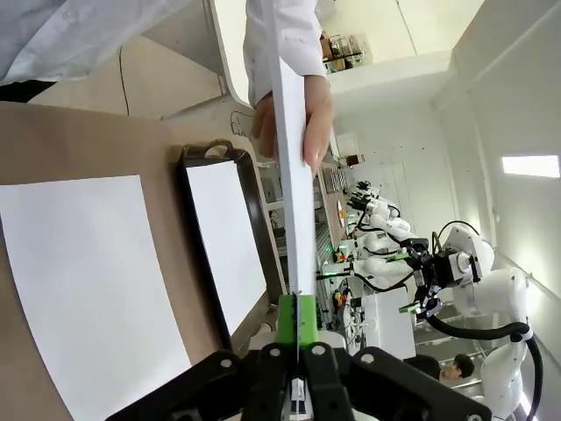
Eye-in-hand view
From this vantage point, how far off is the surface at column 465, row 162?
Approximately 382 centimetres.
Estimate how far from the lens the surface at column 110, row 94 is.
Approximately 150 centimetres.
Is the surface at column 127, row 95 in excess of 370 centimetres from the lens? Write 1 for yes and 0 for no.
0
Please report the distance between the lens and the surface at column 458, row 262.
Approximately 53 centimetres.
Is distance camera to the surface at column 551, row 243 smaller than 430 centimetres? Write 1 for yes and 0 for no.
1
